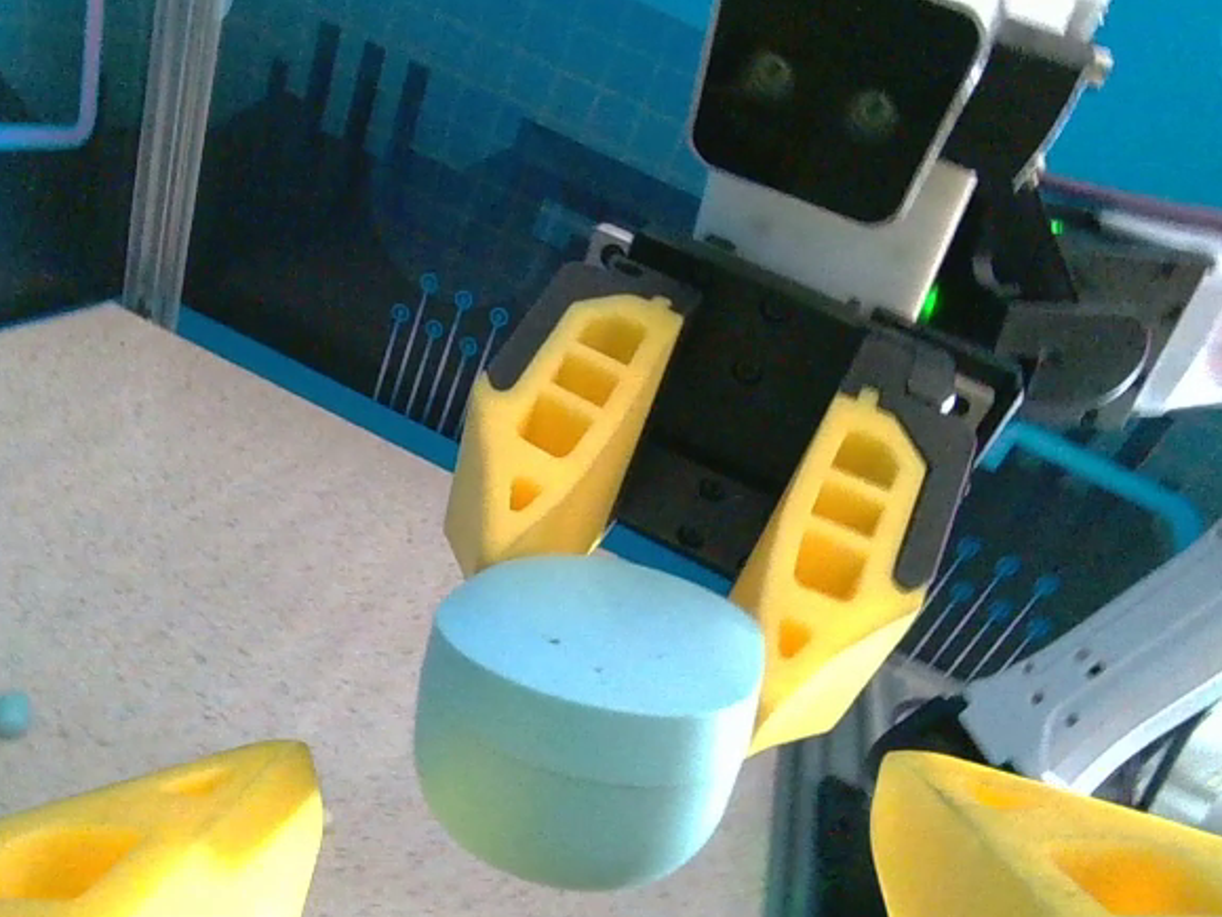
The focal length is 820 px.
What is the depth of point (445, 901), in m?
0.404
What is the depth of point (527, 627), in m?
0.093
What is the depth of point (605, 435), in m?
0.134
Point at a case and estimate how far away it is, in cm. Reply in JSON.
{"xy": [590, 715], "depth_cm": 7.9}
